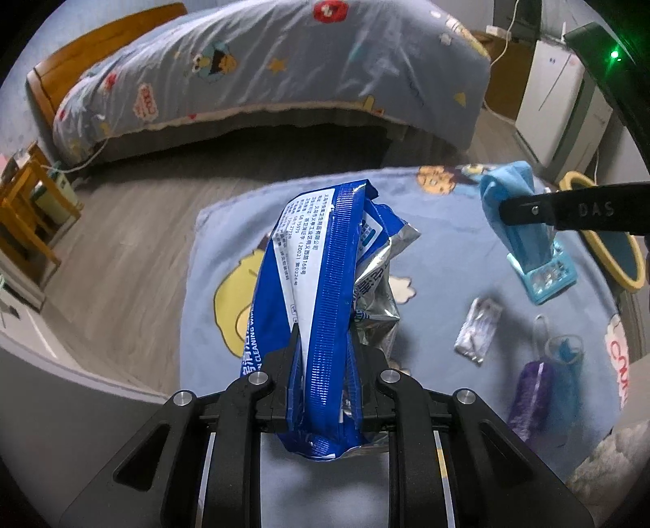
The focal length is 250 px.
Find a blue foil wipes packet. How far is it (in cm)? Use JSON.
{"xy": [332, 243], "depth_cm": 11.4}
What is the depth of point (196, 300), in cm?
21.4
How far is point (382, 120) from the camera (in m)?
0.499
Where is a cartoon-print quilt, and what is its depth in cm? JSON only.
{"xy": [402, 61], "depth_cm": 35.4}
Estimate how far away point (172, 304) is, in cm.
47.3
